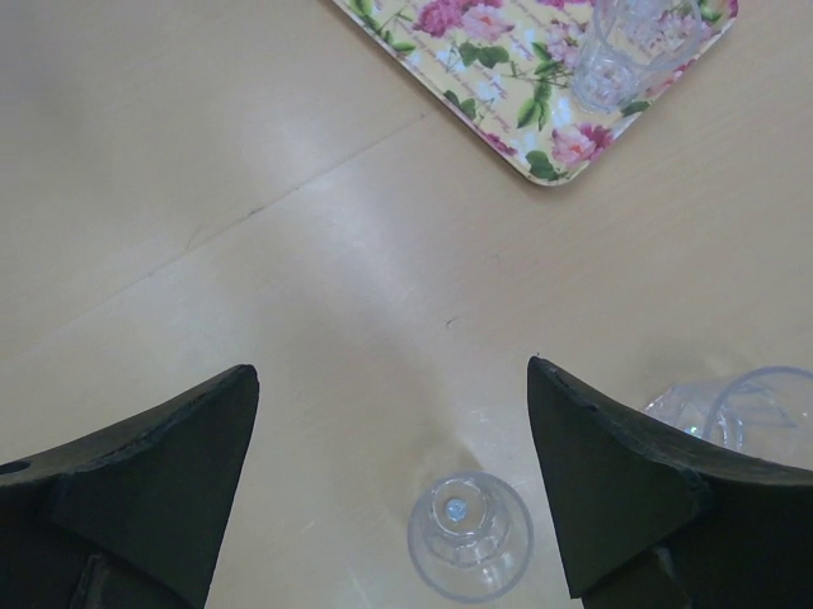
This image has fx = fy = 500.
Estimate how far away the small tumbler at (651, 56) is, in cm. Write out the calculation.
True span ≈ 8.2 cm
Opposite edges: (581, 56), (691, 56)
Span in pixels = 691 - 581 = 110 px
Distance = focal length × true span / span in pixels = 500 × 8.2 / 110 = 37.3 cm
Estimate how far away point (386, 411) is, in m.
0.33
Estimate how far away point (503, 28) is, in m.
0.37
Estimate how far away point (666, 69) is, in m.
0.36
